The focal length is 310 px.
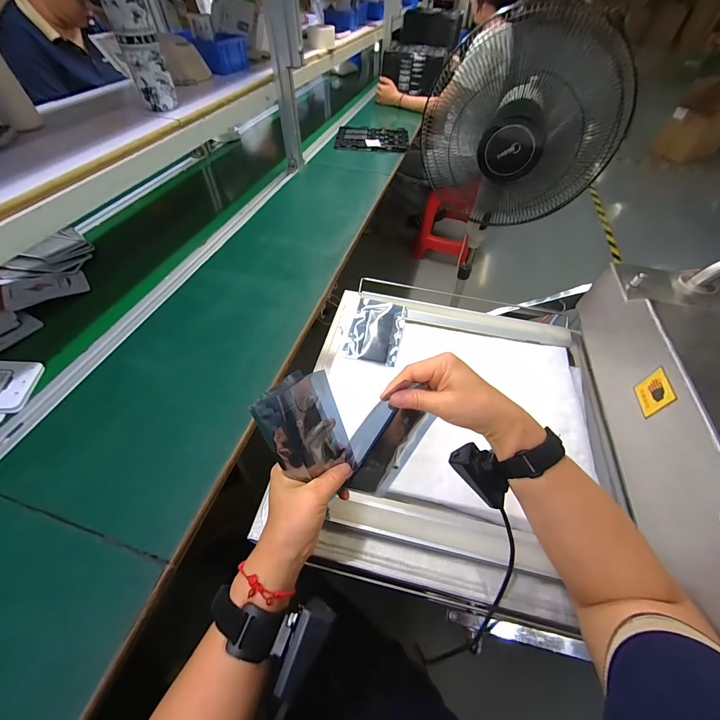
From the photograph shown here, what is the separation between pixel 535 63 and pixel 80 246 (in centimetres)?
201.4

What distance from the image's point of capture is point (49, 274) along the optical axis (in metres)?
0.630

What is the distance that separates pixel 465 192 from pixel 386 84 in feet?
1.886

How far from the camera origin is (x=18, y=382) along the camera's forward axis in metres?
0.476

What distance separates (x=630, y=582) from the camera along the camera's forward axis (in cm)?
26.1

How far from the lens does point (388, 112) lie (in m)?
1.426

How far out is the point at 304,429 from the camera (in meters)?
0.312

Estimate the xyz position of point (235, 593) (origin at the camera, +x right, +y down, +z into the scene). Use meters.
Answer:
(-0.112, 0.211, 0.282)

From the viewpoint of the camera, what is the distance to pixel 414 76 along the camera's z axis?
133.2 centimetres

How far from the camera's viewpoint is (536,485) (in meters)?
0.304

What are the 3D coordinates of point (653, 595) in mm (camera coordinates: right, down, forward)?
(241, 194, 256)

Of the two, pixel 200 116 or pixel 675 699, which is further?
pixel 200 116

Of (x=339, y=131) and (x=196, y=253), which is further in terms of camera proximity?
(x=339, y=131)

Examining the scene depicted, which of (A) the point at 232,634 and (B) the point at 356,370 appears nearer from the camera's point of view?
(A) the point at 232,634

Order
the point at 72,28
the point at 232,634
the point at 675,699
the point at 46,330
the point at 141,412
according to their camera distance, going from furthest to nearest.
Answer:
the point at 72,28, the point at 46,330, the point at 141,412, the point at 232,634, the point at 675,699

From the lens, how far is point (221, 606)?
11.02 inches

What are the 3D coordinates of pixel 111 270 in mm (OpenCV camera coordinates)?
(-535, -193, 670)

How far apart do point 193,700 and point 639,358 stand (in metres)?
0.599

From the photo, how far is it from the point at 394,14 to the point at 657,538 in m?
2.144

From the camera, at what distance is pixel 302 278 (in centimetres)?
67.3

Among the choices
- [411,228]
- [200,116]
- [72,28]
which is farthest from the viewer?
[411,228]

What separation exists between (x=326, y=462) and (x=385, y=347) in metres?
0.270

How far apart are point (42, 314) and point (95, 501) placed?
0.406 m
